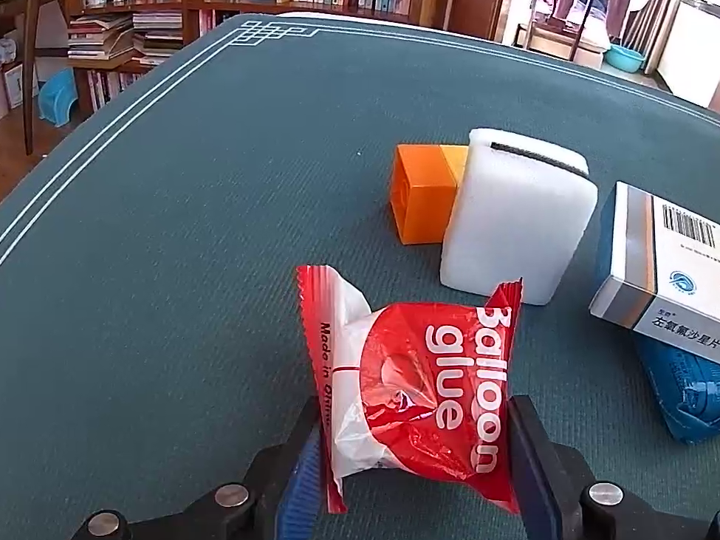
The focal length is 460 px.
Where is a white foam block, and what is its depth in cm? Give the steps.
Pixel: (512, 217)
Edges: (453, 203), (582, 235)
Size in pixels = sqrt((582 - 453)^2 + (235 - 203)^2) = 133 px
Physical size: about 4.7 cm
Depth = focal length * physical size / size in pixels = 460 * 4.7 / 133 = 16.3 cm
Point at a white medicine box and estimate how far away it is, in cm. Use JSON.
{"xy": [708, 287], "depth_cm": 14.3}
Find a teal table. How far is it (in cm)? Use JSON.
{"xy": [125, 287], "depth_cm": 16.1}
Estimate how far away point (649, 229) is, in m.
0.161
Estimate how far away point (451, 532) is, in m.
0.119
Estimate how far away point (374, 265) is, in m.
0.187
